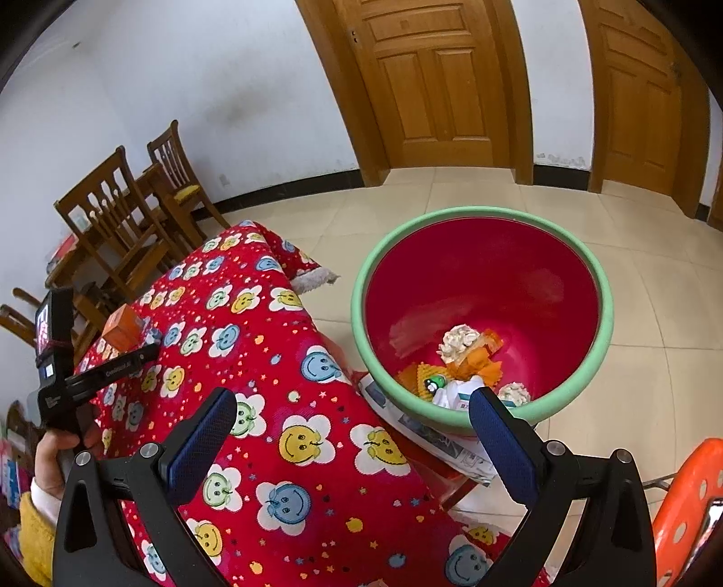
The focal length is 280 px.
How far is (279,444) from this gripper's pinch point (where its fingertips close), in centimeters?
7.7

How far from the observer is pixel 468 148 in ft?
4.393

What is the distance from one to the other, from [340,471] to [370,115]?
1703 millimetres

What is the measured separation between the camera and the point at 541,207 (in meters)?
1.041

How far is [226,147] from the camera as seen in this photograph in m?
1.583

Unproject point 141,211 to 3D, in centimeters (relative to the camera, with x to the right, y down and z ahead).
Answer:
(-100.3, -45.6, 96.7)

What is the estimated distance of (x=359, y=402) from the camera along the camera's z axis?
16.9 cm

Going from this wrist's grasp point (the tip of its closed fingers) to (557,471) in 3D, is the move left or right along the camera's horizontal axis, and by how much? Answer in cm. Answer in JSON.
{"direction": "right", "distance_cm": 5.4}

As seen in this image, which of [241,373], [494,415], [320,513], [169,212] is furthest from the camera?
[169,212]

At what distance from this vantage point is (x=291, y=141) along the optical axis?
146.0cm

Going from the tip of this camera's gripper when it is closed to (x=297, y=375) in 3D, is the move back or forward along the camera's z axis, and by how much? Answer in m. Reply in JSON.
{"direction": "forward", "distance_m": 0.060}

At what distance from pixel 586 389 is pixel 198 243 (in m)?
1.828

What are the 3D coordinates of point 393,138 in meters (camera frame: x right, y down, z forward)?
(0.230, -1.039, 1.468)

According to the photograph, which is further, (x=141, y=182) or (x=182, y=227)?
(x=182, y=227)

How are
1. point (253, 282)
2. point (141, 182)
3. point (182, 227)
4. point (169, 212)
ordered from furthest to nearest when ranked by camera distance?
point (182, 227)
point (169, 212)
point (141, 182)
point (253, 282)

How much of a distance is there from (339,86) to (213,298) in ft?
4.527

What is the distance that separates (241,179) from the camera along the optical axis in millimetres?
1794

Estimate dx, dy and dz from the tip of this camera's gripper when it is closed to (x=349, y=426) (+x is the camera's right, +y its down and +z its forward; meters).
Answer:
(-0.005, 0.033, 0.025)

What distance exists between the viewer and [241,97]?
1.243 meters

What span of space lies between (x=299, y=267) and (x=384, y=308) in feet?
0.843

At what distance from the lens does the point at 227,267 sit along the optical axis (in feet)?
1.077

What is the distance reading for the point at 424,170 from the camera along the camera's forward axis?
1526 millimetres

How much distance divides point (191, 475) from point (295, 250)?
0.481 m

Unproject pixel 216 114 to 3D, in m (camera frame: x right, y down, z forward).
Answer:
(-0.932, -1.307, 1.357)

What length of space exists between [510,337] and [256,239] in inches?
16.43

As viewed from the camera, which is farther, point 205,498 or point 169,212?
point 169,212

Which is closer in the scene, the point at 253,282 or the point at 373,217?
the point at 253,282
